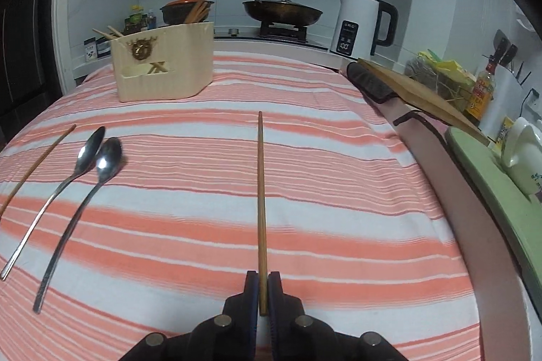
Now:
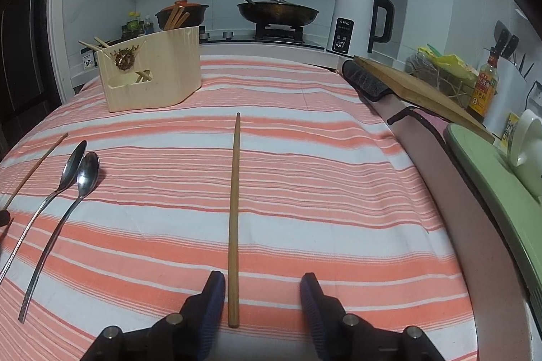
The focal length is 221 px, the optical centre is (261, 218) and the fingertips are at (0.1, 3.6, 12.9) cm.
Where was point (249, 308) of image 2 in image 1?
[291, 282]
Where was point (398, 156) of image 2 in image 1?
[403, 154]
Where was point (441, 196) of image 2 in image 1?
[442, 190]
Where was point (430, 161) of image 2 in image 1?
[432, 160]
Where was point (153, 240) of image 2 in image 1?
[188, 222]
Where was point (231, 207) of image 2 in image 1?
[259, 193]
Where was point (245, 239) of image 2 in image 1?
[279, 221]
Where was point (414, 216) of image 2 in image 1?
[420, 206]
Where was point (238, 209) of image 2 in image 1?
[269, 194]
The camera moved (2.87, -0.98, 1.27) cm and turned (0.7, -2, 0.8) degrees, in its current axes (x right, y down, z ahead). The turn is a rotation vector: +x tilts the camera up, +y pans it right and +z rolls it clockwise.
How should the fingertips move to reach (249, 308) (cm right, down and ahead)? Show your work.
Same point in image 1: (291, 282)
Lens distortion: small
Corrected for the turn = (291, 282) rotated by (-0.7, 2, -0.8) degrees = (300, 285)
Shift in x = 300 − 249 = 51 px
Pixels from centre = 300 − 261 = 39 px
Depth = (focal length × move right − pixels from centre × move ahead) / shift = (221 × 2.87 − 39 × 1.27) / 51 = (634.27 − 49.53) / 51 = 584.74 / 51 = 11.5 cm
Right of the camera ≈ -0.7 cm
Down from the camera ≈ 5.0 cm
From the fingertips = (right, down, depth) − fingertips = (-0.7, 5.0, 11.5) − (0.1, 3.6, 12.9) = (-0.8, 1.4, -1.4) cm
Between the fingers? yes
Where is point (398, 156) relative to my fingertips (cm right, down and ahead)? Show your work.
Same point in image 1: (403, 154)
Lens distortion: too large to triangulate
Depth ≈ 20.7 cm
Right of the camera ≈ 15.4 cm
Down from the camera ≈ -7.0 cm
From the fingertips = (right, down, depth) − fingertips = (15.4, -7.0, 20.7) − (0.1, 3.6, 12.9) = (15.3, -10.6, 7.8) cm
Between the fingers? no
